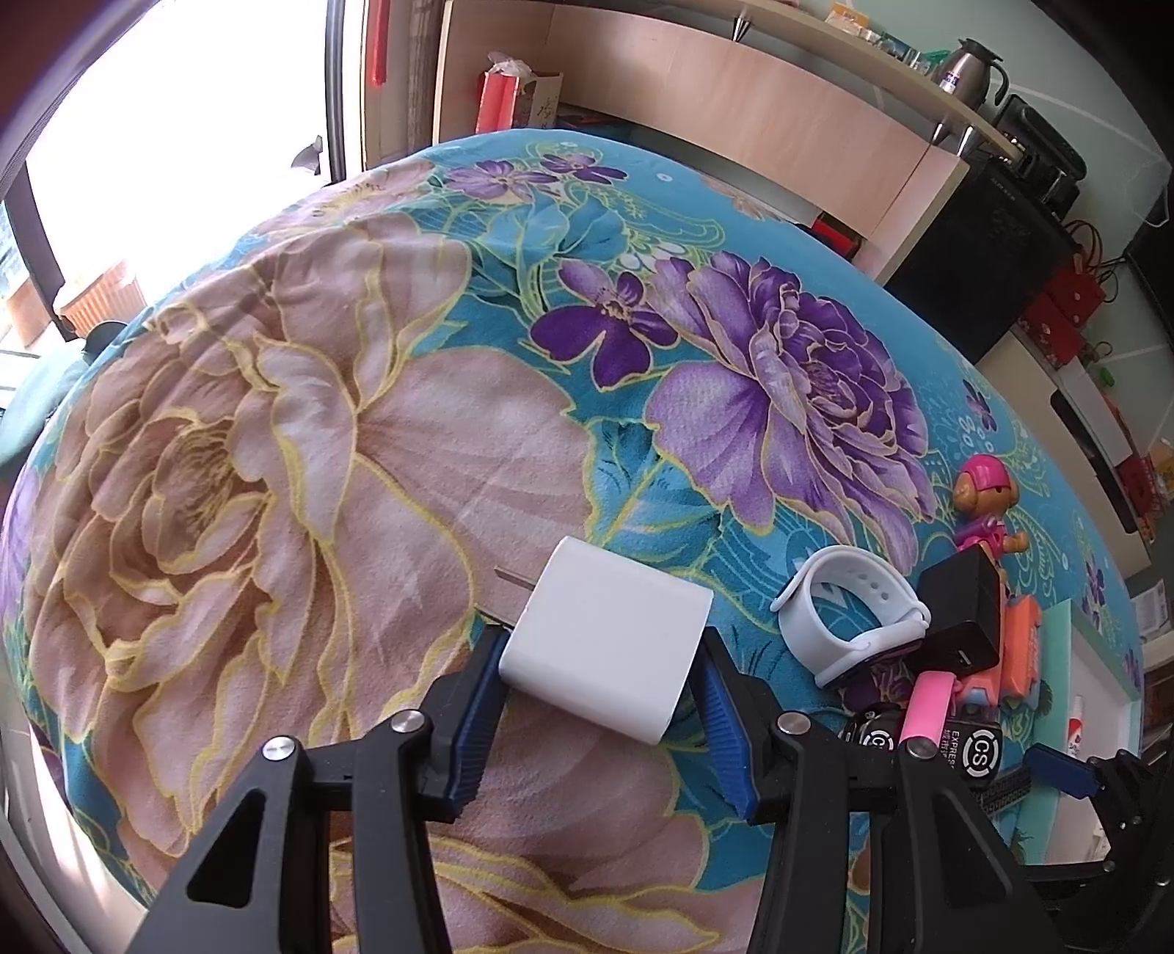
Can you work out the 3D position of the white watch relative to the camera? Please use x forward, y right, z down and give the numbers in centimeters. [14.9, 9.9, 2.0]
